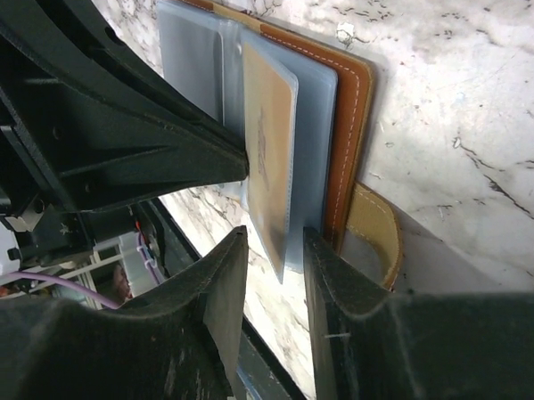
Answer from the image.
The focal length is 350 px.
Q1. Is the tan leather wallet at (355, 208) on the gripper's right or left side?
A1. Right, as far as I can tell.

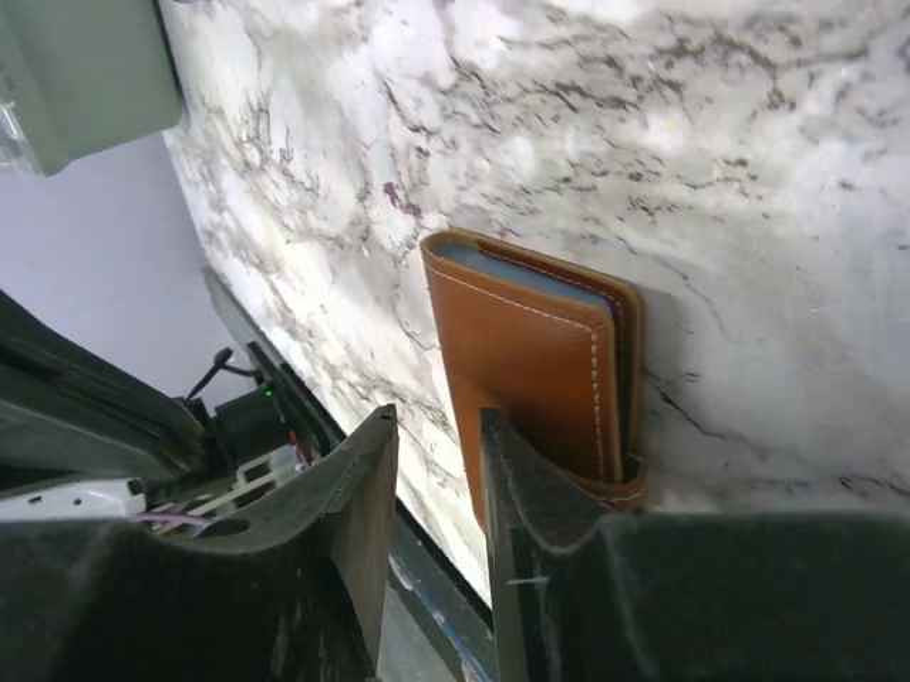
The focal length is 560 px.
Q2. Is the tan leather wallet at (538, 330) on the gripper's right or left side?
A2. Right, as far as I can tell.

